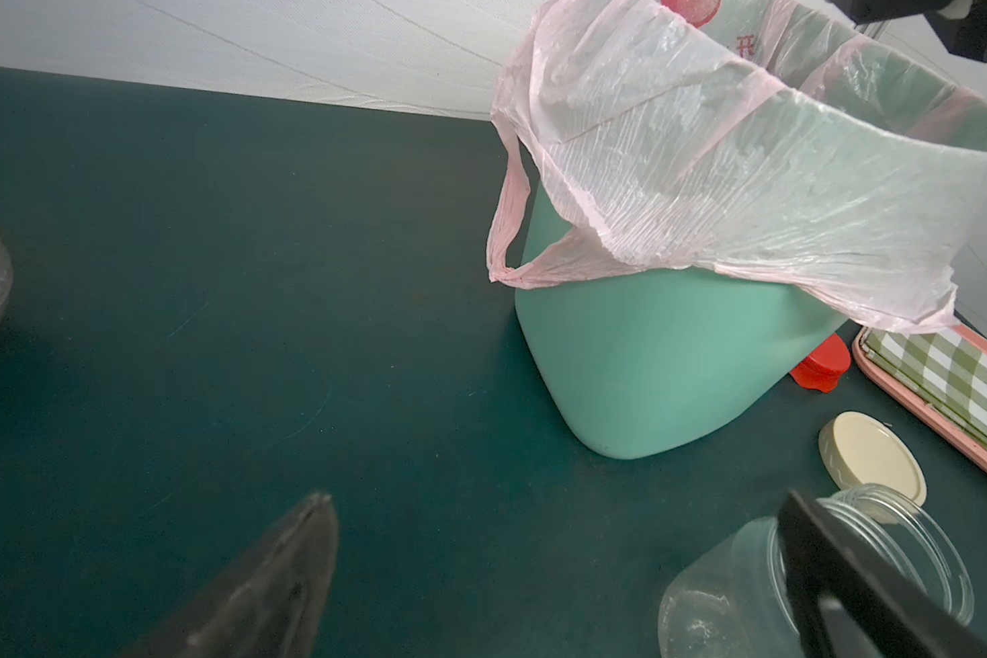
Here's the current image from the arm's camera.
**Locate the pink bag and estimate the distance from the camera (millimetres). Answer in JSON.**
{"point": [685, 173], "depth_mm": 182}

